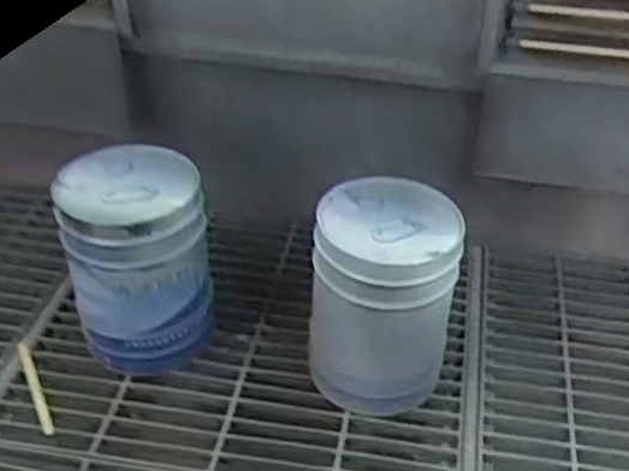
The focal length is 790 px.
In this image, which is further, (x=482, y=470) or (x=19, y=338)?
(x=19, y=338)

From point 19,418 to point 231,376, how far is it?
39.9cm

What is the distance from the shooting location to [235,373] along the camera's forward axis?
1.597 m

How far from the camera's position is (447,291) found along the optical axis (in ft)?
4.506

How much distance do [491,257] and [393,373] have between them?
48.5cm

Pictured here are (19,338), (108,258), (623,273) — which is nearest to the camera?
(108,258)

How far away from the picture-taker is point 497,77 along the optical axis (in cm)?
156.9

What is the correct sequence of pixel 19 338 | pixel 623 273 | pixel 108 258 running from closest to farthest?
pixel 108 258 → pixel 19 338 → pixel 623 273

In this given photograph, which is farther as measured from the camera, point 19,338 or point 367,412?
point 19,338

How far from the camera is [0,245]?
1.863 meters

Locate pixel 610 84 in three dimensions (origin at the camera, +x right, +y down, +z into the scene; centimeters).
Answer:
(59.9, -30.6, 158.0)

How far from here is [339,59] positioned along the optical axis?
5.358ft

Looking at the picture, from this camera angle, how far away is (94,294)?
1493 mm

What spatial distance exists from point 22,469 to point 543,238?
1192 millimetres

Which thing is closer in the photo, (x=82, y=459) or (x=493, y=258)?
(x=82, y=459)

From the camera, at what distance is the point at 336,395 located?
1509mm

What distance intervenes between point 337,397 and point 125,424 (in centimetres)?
39.9

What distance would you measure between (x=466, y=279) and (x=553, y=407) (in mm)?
347

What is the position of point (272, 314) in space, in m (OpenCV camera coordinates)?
(-0.093, 0.174, 1.753)

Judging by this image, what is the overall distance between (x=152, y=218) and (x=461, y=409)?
27.27 inches

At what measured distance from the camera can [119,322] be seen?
4.935 feet

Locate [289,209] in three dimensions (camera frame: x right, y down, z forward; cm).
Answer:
(-5.5, -5.7, 174.8)

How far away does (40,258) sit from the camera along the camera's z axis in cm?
184.6
